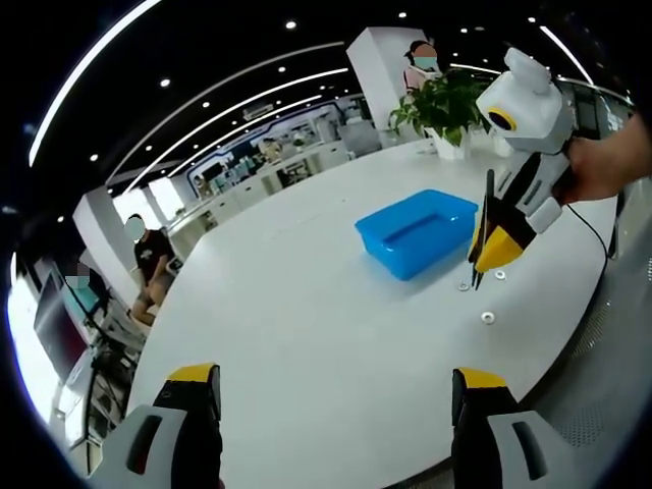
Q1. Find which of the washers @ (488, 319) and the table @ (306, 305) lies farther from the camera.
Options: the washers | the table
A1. the table

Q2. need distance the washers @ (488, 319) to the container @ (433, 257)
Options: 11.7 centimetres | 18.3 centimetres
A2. 11.7 centimetres

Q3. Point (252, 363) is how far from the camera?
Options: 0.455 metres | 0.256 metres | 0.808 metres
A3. 0.256 metres

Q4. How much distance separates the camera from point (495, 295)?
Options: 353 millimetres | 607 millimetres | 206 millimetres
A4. 206 millimetres

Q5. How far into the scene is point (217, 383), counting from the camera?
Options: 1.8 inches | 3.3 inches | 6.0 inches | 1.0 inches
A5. 3.3 inches

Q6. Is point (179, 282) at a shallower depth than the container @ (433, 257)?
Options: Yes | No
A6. No

